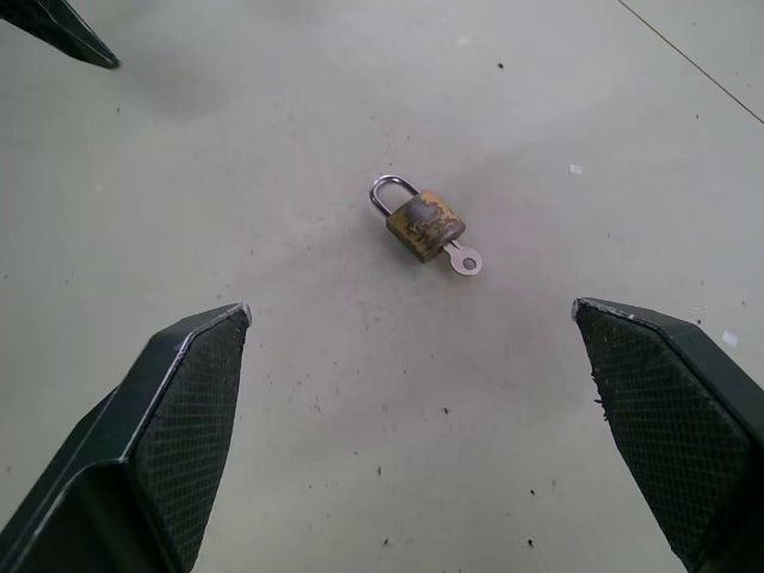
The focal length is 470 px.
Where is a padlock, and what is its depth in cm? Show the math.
Pixel: (423, 223)
Endpoints: (407, 247), (446, 206)
Size in pixels = sqrt((446 - 407)^2 + (247 - 206)^2) = 57 px
Real size: about 2.3 cm
Distance = focal length * real size / size in pixels = 470 * 2.3 / 57 = 19.0 cm
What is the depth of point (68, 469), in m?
0.055
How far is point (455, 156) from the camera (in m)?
0.213
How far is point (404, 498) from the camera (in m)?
0.145
